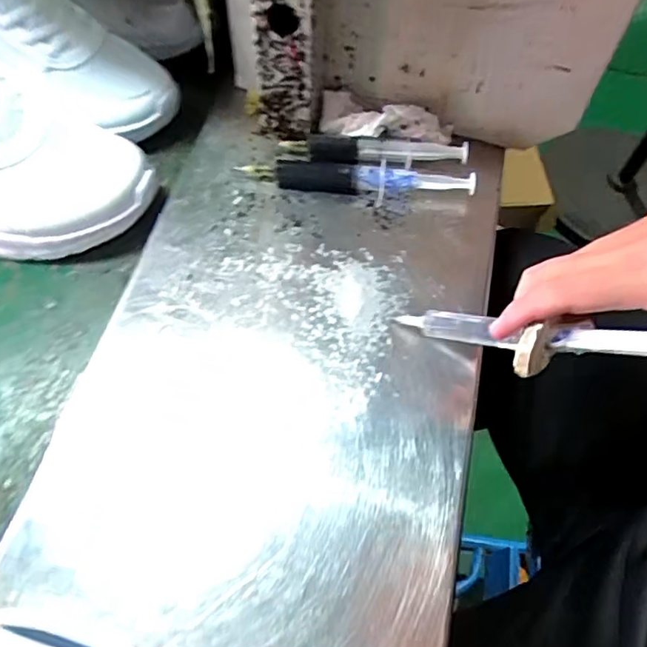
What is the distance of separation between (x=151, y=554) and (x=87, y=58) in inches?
14.28

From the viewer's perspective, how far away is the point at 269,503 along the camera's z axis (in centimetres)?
31.8

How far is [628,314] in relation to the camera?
285 mm

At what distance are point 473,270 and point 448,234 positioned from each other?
0.116 feet

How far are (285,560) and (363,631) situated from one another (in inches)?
2.14

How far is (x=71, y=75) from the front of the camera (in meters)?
0.451

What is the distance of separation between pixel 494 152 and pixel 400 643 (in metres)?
0.362

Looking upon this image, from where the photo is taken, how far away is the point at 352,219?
0.422 m

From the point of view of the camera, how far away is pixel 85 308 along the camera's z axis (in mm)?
410

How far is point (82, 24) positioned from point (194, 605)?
1.354 ft

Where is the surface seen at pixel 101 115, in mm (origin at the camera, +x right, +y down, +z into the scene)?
(-174, -163, 466)

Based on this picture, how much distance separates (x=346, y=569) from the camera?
0.305 m

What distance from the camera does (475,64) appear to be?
0.404 m

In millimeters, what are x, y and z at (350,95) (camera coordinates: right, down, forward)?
(22, -178, 451)

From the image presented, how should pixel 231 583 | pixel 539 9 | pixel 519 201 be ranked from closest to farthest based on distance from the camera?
pixel 231 583
pixel 539 9
pixel 519 201

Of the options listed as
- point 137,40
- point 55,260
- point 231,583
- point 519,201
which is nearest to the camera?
point 231,583

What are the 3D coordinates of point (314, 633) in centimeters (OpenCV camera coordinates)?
(-0.4, 15.9, 28.6)

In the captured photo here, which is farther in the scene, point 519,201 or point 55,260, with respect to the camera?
point 519,201

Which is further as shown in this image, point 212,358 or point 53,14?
point 53,14

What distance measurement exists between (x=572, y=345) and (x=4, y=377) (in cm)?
35.2

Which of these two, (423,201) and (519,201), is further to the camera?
(519,201)

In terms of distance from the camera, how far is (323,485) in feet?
1.068

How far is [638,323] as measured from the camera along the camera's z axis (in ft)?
0.933
